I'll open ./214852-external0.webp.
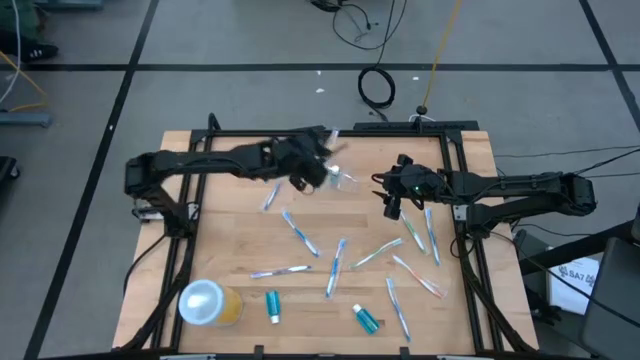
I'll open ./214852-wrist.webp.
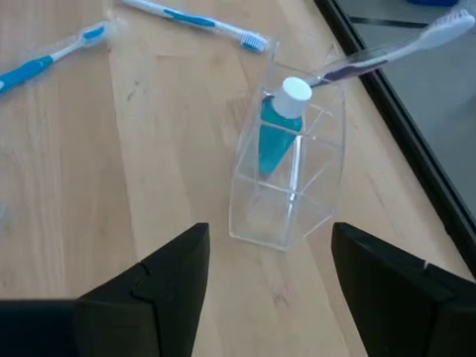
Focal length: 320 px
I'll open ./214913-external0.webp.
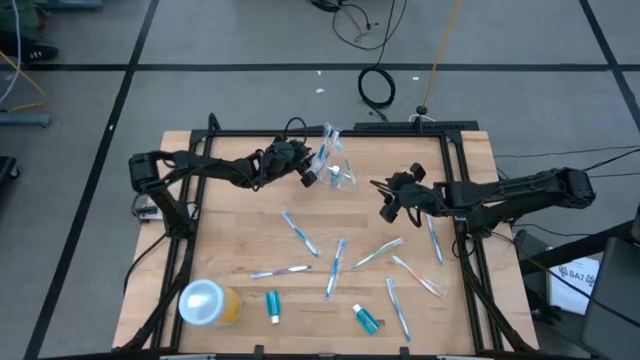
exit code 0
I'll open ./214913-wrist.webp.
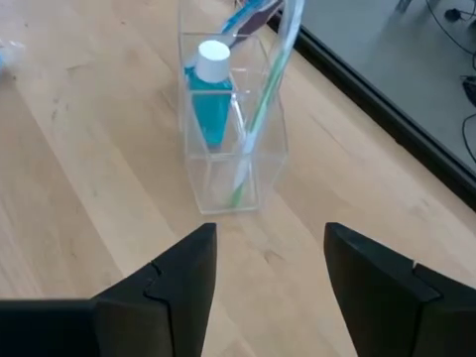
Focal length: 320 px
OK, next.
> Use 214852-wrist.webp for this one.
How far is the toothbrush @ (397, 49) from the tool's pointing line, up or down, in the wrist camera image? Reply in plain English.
Looking through the wrist camera, the vertical separation between the gripper's forward line and the toothbrush @ (397, 49) is 2.5 inches up.
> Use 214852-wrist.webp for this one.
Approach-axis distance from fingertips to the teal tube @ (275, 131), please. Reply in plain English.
The teal tube @ (275, 131) lies ahead of the gripper tips, along the gripper axis, by 6.0 inches.
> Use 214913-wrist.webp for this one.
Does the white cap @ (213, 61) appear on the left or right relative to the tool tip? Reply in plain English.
Horizontally, the white cap @ (213, 61) is offset from the gripper to the left.
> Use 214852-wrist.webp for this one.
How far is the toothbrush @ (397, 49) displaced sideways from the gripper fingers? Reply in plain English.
The TCP must translate sideways to align with the toothbrush @ (397, 49), by 4.2 inches right.
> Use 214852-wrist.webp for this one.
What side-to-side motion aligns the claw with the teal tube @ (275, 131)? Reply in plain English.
Measured sideways from the fingers, the position of the teal tube @ (275, 131) is 0.7 inches right.
